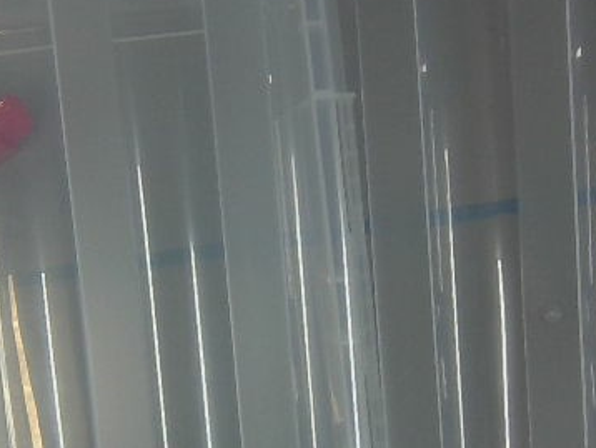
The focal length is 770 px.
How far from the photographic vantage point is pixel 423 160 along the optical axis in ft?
1.637

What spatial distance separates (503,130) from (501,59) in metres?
0.045

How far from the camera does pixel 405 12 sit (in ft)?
1.613

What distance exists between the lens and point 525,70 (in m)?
0.496

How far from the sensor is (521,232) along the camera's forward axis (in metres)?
0.504

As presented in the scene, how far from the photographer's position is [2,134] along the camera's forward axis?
0.478m

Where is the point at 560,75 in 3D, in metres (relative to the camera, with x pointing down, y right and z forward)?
(-0.095, 0.169, 0.497)

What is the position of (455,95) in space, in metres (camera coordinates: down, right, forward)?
(-0.082, 0.101, 0.496)

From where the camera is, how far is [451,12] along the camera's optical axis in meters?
0.492

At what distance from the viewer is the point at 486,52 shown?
0.495 metres

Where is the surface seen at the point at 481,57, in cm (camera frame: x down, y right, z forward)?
(-10.6, 11.8, 49.5)

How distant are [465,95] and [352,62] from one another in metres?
0.076

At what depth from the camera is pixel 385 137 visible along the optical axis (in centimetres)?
49.7

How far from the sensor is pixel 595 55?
0.496m
